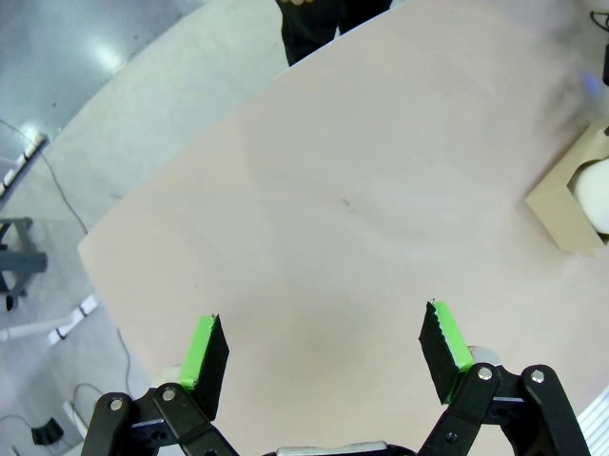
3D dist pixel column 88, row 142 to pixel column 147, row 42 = 0.61 metres
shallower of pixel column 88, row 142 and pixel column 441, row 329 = pixel column 441, row 329
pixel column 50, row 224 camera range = 1.50 metres
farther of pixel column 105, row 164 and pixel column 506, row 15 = pixel column 105, row 164
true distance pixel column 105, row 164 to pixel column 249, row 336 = 1.49 metres
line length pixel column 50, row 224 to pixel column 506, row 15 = 2.02 metres
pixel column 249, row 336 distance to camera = 0.38 metres
